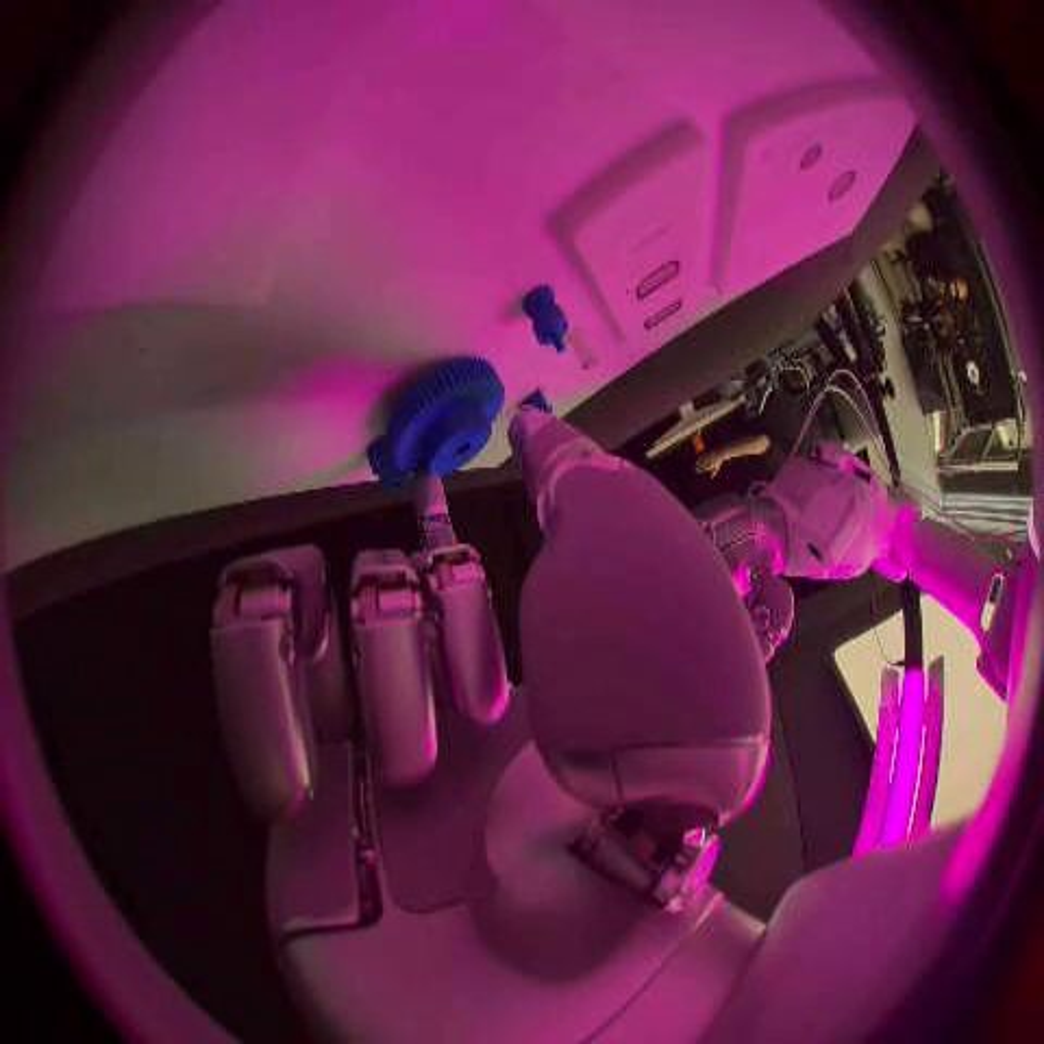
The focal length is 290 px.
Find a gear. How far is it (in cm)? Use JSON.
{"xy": [446, 416], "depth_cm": 12.8}
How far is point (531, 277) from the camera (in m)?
0.092
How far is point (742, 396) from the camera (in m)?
1.097
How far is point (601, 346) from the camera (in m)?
0.164
